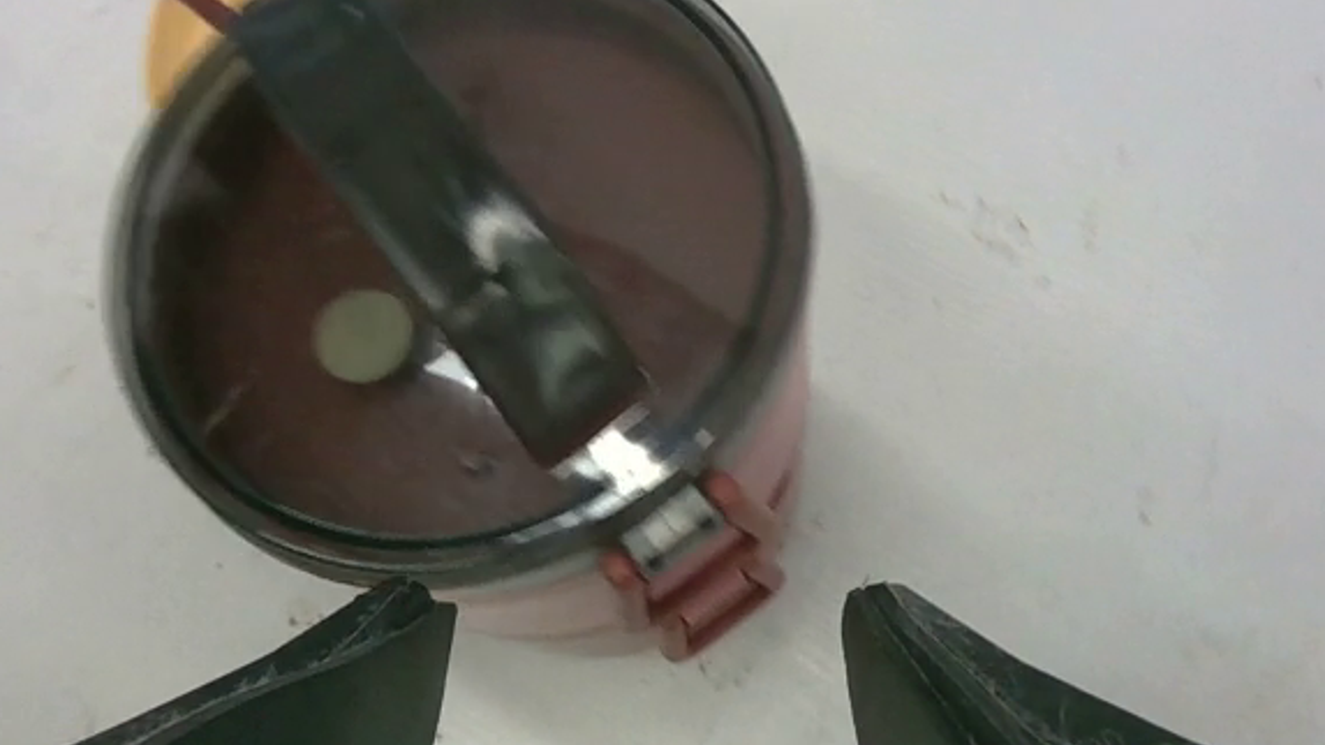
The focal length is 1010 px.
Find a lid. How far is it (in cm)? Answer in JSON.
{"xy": [461, 269], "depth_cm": 15.9}
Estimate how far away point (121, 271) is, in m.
0.205
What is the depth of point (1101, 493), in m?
0.345
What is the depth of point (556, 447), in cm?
16.8
